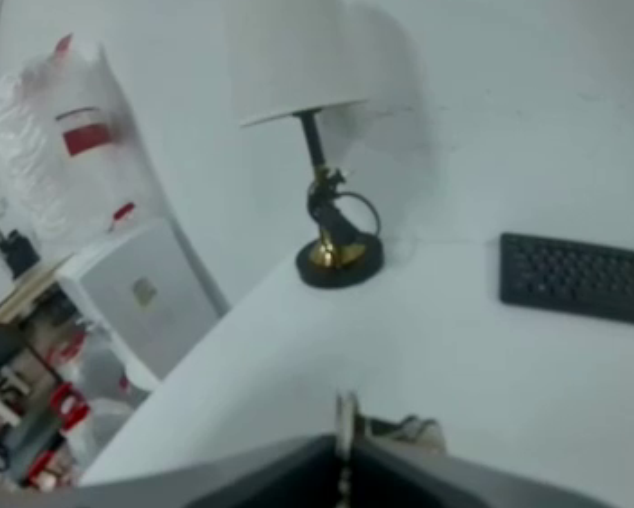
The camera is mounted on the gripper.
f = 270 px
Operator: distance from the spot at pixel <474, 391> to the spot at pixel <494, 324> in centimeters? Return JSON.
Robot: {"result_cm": 8.7}
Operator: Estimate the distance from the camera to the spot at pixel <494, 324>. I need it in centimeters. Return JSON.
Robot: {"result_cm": 24.1}
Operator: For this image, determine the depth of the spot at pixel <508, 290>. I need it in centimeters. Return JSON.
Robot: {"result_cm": 25.7}
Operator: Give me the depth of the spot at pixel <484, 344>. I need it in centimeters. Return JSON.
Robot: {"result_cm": 22.4}
